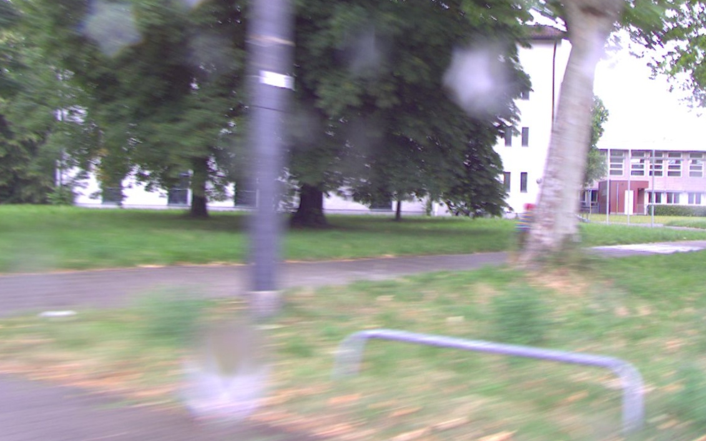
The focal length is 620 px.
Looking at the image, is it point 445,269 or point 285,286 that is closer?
point 285,286

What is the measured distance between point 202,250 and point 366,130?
590 centimetres

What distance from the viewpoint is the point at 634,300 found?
7311 mm

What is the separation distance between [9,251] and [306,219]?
11161 mm

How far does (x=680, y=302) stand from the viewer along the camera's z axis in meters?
7.38

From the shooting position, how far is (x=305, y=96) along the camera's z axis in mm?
16499

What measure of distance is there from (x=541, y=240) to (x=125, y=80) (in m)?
10.8

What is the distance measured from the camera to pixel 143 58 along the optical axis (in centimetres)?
1504

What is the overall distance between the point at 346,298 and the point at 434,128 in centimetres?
954

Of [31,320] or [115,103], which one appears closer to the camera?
[31,320]

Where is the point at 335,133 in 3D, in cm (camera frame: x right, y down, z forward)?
(-40, -207, 1533)

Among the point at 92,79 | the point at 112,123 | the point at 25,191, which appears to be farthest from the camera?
the point at 25,191

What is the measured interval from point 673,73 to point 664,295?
16568mm

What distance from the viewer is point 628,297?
24.7 feet

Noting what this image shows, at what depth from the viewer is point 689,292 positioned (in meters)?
7.75

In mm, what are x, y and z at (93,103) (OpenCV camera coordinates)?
(-7004, -3096, 17614)

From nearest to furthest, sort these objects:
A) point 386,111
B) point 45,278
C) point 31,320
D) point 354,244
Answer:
point 31,320, point 45,278, point 354,244, point 386,111

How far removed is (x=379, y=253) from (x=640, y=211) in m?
65.5

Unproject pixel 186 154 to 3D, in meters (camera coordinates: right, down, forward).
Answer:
(-3.56, -1.39, 13.87)

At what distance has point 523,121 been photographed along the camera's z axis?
1986cm

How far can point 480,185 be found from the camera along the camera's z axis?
1775 cm

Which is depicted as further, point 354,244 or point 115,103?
point 115,103

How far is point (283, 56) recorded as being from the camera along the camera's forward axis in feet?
20.0
